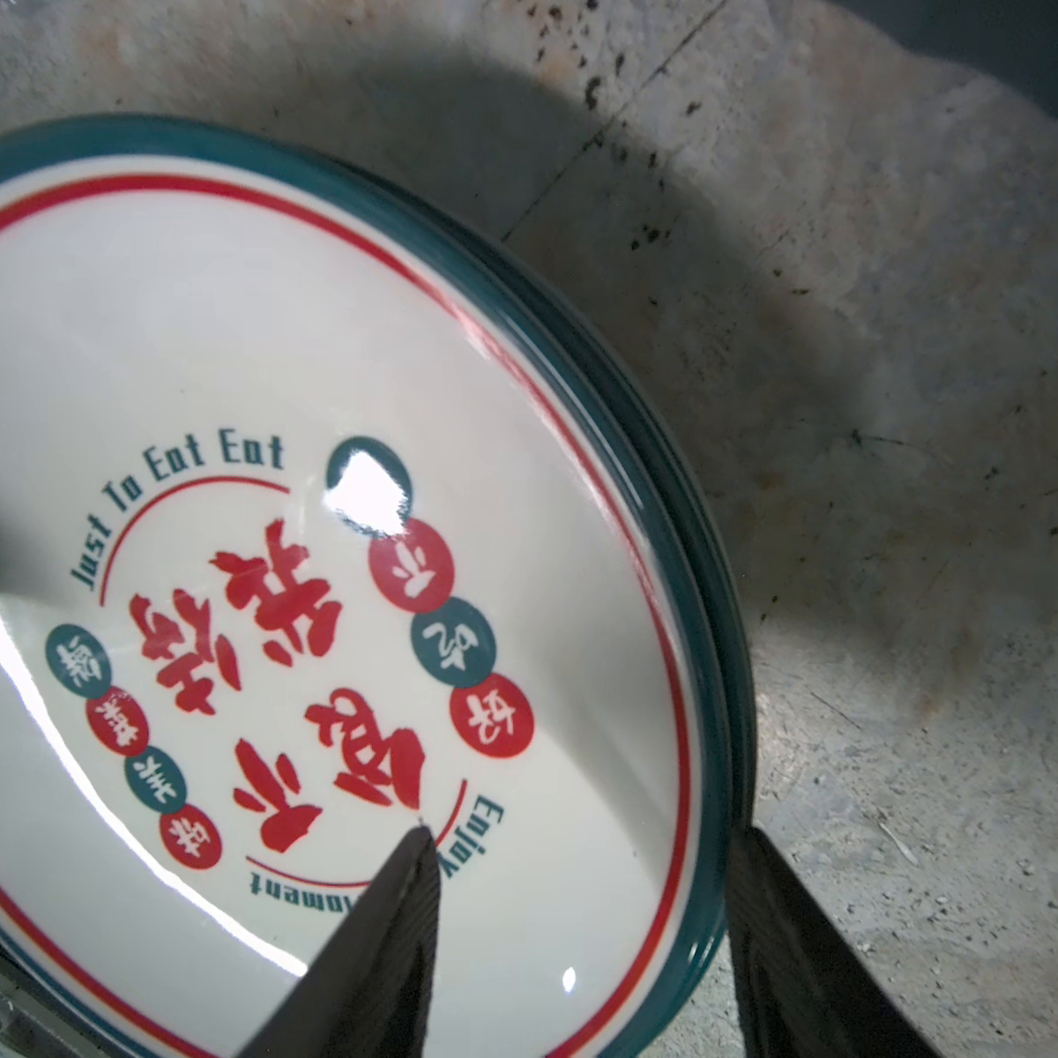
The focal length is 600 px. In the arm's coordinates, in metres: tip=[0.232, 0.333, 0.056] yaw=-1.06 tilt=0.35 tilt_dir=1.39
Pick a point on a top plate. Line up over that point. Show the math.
Top plate: pixel (304, 582)
Where the gripper would land: (598, 785)
Error right in the picture ≈ -0.064 m
Error up in the picture ≈ 0.030 m
Picture right, in the arm's axes = (cos(yaw), sin(yaw)) = (cos(-1.06), sin(-1.06)) = (0.489, -0.872)
Picture up, in the arm's axes = (-sin(yaw), cos(yaw)) = (0.872, 0.489)
Move = error right × picture right + error up × picture up = -0.064 × (0.489, -0.872) + 0.030 × (0.872, 0.489) = (-0.005, 0.070) m
Target = tip + move = (0.232, 0.333) + (-0.005, 0.070) = (0.227, 0.403) m
Length of the move = √((-0.005)² + 0.070²) = 0.070 m
Lined up to begin with (within 0.02 m)? 0.070 ≥ 0.02, so no
